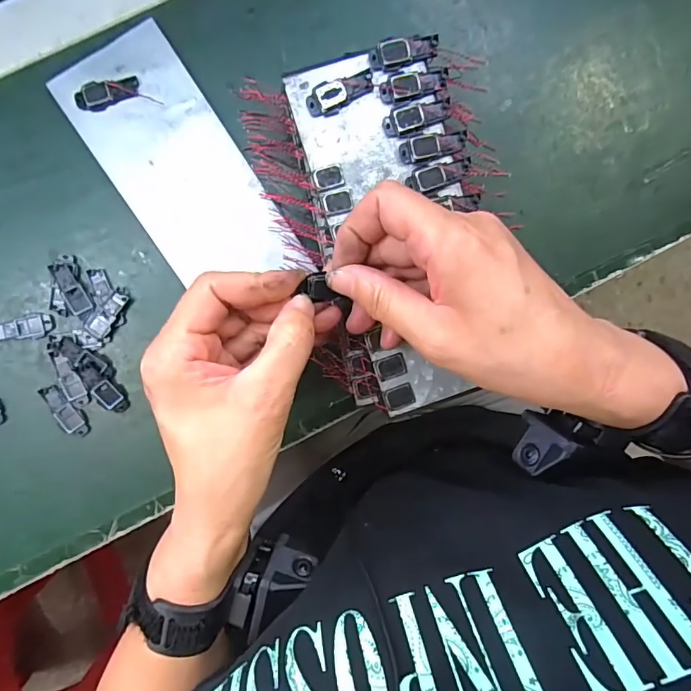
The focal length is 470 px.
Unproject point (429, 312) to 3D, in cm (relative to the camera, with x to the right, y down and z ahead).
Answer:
(3.7, -1.4, 20.8)

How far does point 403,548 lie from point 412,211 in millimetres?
167

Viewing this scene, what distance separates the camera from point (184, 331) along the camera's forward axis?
209 mm

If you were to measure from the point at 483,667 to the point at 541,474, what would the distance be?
0.312 ft

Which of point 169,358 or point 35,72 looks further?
point 35,72

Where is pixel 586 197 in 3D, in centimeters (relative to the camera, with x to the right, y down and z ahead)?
(17.5, -10.7, 34.2)

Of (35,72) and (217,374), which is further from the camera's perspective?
(35,72)

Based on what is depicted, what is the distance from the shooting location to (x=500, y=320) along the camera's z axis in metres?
0.191

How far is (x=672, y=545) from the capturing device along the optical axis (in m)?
0.185

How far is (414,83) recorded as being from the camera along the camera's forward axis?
266 mm

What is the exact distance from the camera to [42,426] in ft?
1.035

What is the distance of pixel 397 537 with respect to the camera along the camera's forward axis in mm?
253

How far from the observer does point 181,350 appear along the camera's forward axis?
20.7 centimetres

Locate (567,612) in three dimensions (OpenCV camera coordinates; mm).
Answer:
(87, 104, 184)

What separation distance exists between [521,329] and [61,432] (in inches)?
11.69

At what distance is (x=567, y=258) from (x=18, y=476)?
411mm

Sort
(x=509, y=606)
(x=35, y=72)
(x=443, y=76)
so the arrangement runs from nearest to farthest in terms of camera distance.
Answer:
1. (x=509, y=606)
2. (x=443, y=76)
3. (x=35, y=72)

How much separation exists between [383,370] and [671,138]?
0.278m

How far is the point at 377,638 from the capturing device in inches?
7.96

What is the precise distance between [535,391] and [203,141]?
0.256 metres

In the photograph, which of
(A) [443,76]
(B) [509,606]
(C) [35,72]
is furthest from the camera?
(C) [35,72]

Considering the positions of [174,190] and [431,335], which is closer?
[431,335]

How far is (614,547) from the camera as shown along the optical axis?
0.193 metres
